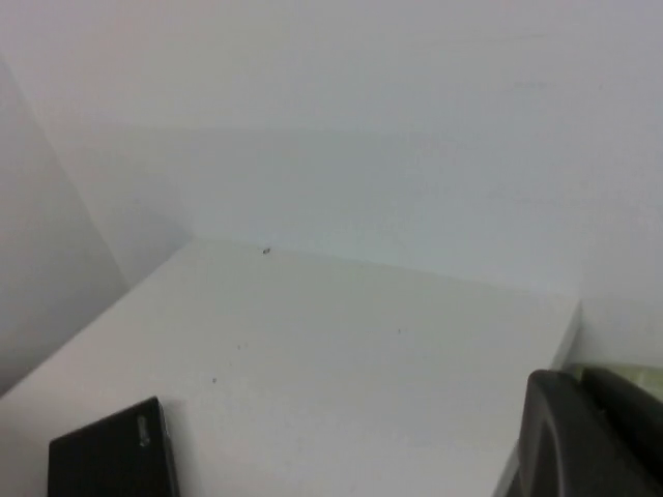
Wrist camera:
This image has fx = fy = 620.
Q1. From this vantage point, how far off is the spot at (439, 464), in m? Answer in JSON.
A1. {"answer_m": 0.590}

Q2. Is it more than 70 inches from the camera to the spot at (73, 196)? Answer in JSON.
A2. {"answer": false}

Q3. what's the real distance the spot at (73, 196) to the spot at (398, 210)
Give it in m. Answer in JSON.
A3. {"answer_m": 0.665}

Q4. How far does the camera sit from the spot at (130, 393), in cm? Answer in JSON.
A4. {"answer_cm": 77.8}

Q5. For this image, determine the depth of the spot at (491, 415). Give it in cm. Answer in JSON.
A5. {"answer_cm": 62.4}

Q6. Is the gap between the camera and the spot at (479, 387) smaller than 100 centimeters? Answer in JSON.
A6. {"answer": true}

